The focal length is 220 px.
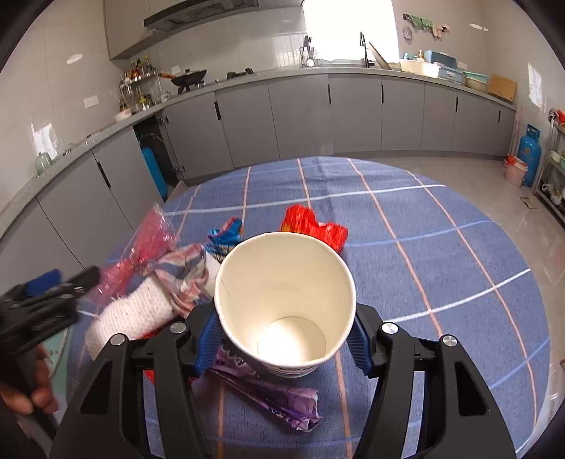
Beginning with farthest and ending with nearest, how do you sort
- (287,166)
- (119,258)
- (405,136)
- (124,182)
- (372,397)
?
(405,136) > (124,182) > (287,166) > (119,258) > (372,397)

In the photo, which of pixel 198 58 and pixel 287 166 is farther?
pixel 198 58

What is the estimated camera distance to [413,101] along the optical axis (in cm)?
130.2

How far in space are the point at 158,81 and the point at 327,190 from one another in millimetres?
2276

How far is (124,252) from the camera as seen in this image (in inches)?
10.23

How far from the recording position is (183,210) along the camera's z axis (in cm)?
31.7

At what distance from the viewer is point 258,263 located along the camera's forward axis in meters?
0.119

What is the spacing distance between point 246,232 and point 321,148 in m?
1.557

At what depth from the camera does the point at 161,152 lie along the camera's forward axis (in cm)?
154.4

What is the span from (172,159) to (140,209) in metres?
0.694

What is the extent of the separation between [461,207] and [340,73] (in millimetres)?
1467

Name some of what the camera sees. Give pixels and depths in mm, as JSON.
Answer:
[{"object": "white paper cup", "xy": [286, 300], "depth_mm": 134}, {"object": "blue checked tablecloth", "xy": [441, 247], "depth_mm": 199}]

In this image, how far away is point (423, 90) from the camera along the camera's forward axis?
4.012 ft

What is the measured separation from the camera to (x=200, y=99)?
1.292 m

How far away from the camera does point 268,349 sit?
0.129 metres

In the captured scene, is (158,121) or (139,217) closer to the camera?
(139,217)

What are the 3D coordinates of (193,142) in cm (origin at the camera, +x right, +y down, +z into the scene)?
(-70.1, -71.1, 151.3)

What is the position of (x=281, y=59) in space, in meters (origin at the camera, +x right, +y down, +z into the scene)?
(-0.008, -1.584, 1.542)
